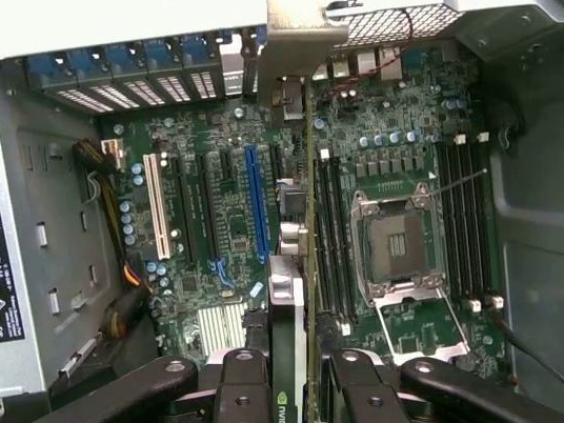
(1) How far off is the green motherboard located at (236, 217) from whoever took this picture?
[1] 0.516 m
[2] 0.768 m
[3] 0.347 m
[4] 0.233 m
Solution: [3]
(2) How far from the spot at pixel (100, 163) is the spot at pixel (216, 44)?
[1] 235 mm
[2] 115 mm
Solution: [2]
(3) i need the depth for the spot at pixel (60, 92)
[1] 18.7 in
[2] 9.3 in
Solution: [2]
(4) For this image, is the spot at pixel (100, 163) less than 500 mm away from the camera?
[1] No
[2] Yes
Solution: [2]
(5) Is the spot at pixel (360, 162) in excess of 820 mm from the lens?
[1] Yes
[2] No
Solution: [2]
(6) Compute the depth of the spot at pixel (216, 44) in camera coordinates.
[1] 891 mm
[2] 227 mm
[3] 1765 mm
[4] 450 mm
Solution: [2]
